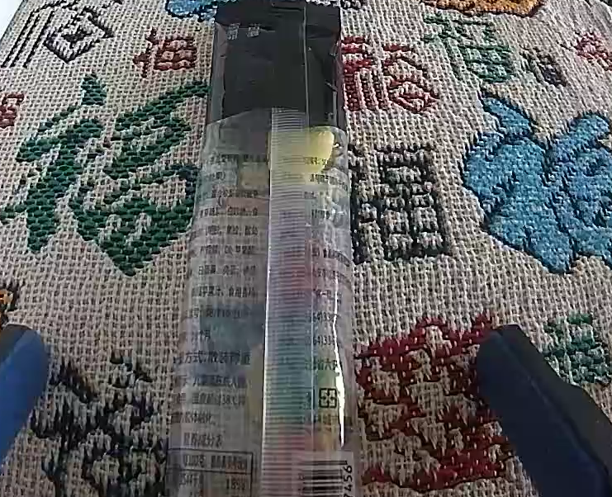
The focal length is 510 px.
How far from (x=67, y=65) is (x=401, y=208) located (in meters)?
0.122

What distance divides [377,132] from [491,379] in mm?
79

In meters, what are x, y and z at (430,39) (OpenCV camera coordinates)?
(0.048, -0.076, 0.174)

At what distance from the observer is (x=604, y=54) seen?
7.17 inches

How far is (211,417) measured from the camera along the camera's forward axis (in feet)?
0.324

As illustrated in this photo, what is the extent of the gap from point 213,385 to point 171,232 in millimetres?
43

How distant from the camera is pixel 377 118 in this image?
151mm

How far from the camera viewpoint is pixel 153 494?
96mm

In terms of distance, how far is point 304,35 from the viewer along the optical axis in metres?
0.149

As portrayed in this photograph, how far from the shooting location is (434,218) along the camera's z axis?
134mm

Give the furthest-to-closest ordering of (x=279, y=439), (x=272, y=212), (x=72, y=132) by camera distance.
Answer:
(x=72, y=132) > (x=272, y=212) > (x=279, y=439)

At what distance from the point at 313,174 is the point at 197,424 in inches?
2.58

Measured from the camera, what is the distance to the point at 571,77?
6.69 inches

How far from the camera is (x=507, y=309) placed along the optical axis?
0.122 m

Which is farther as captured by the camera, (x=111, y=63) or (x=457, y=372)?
(x=111, y=63)

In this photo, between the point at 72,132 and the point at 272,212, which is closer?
the point at 272,212

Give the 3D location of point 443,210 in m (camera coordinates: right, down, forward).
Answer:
(0.038, -0.010, 0.136)

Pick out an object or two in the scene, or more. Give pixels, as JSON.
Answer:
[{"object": "long clear-and-black snack pack", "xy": [273, 278]}]
